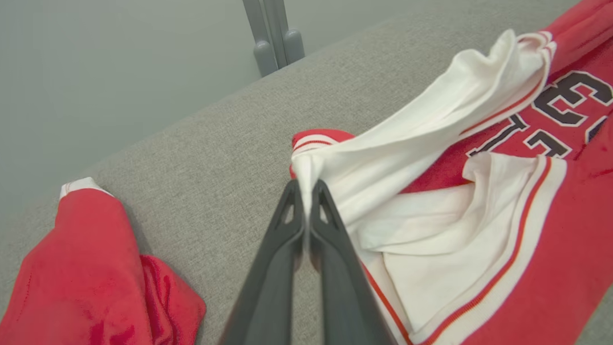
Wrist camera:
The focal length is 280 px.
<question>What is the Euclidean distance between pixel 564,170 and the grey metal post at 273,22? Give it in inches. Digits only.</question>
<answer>21.1</answer>
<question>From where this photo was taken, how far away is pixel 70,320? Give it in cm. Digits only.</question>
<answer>15.0</answer>
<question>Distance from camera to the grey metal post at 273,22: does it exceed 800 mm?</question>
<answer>no</answer>
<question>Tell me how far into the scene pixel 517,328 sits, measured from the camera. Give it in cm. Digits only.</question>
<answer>15.1</answer>
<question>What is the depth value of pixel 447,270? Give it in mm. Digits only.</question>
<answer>170</answer>
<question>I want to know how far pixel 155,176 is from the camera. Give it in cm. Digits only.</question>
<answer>25.3</answer>
